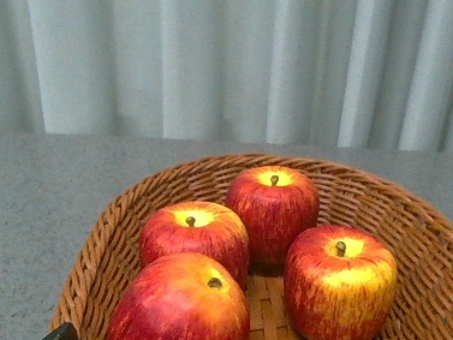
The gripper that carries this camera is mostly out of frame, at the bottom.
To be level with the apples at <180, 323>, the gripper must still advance 9 centimetres.
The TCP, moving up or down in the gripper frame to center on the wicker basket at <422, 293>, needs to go 13 centimetres down.
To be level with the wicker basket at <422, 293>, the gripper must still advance 18 centimetres.
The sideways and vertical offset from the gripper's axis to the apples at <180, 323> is 3 centimetres left and 8 centimetres down.
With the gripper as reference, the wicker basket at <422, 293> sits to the right.
